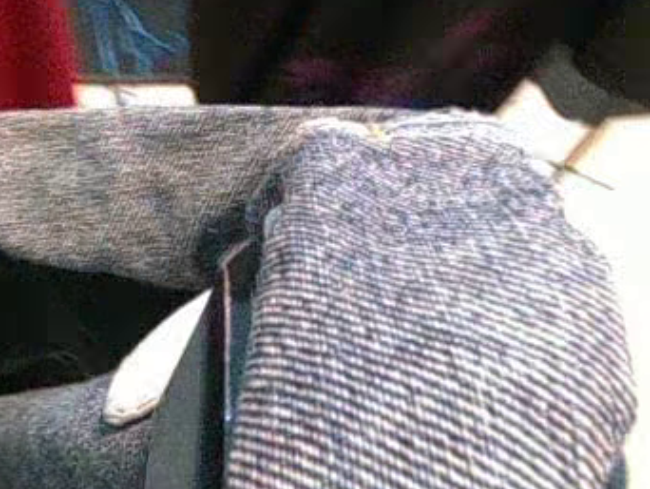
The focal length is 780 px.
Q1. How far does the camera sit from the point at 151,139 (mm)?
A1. From where the picture was taken, the point at 151,139 is about 131 mm away.

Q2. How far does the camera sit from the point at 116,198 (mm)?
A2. From where the picture was taken, the point at 116,198 is about 134 mm away.

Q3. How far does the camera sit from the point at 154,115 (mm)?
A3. From where the picture was taken, the point at 154,115 is about 136 mm away.

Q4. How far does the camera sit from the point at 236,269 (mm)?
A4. From where the picture was taken, the point at 236,269 is about 88 mm away.

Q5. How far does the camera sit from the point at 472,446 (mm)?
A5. From where the picture was taken, the point at 472,446 is about 72 mm away.

